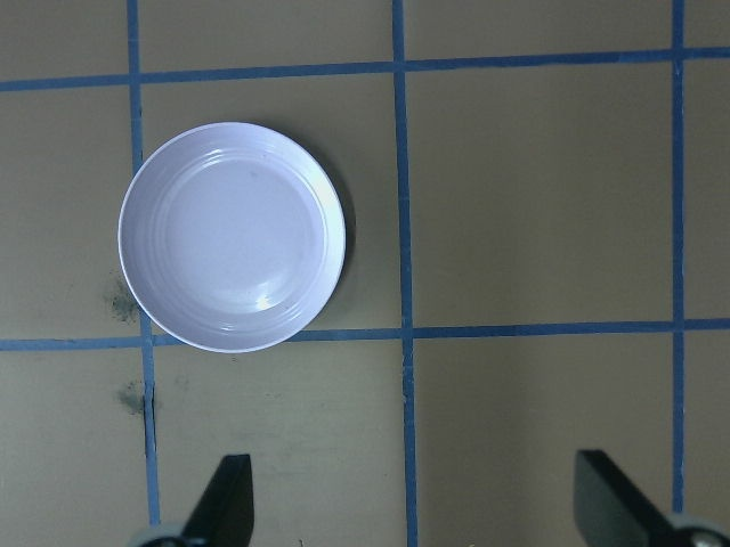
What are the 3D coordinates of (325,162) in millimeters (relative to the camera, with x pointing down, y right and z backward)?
(-98, -42, -479)

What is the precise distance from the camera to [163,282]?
0.478 meters

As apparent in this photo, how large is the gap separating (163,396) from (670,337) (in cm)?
46.6

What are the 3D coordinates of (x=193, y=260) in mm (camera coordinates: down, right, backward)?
(-9, -163, -483)

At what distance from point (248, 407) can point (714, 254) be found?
0.444 metres

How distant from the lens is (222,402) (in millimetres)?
491

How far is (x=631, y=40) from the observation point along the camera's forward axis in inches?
18.27

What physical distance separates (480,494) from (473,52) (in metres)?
0.400

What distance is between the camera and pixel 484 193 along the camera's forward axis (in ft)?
1.556

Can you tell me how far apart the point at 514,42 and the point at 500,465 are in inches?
15.04

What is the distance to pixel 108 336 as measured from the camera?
1.618ft

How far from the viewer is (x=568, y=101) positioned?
468mm

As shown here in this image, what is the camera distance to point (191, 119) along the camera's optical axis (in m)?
0.483

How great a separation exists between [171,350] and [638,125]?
0.469 meters

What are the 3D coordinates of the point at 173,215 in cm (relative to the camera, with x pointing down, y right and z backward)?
(-5.0, -18.0, -48.1)

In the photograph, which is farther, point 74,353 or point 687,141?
point 74,353

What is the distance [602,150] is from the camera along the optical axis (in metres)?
0.469

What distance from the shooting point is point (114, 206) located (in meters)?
0.489

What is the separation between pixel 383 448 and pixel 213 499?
0.386 metres
